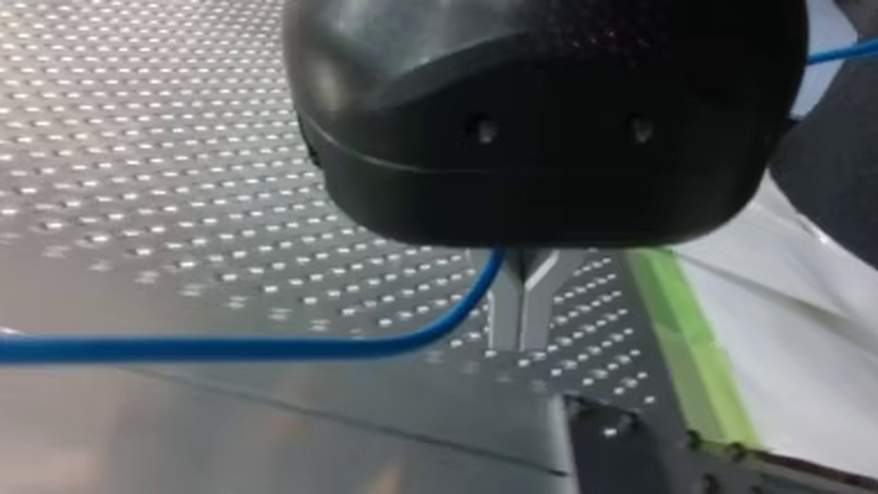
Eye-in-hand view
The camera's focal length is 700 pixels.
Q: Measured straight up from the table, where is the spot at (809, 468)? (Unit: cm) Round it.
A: Measured up from the table, the spot at (809, 468) is at 0 cm.
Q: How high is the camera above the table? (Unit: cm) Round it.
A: The lens's height over the table is 23 cm.
